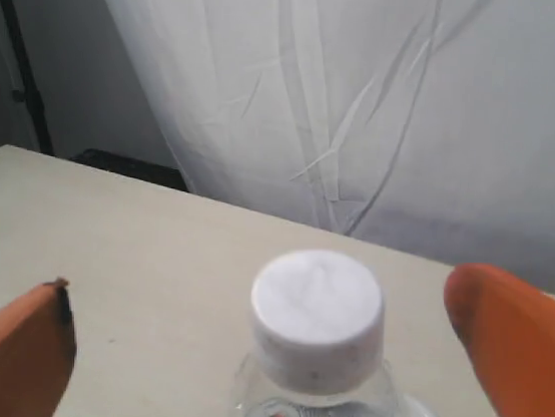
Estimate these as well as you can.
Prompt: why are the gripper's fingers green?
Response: they're not green, they're orange

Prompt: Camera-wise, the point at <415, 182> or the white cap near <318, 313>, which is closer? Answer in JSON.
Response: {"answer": "white cap near <318, 313>"}

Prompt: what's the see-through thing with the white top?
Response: a clear bottle

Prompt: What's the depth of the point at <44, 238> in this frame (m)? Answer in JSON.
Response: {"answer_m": 0.586}

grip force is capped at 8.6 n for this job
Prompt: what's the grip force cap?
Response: 8.6 n

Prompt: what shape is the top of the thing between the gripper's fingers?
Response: round

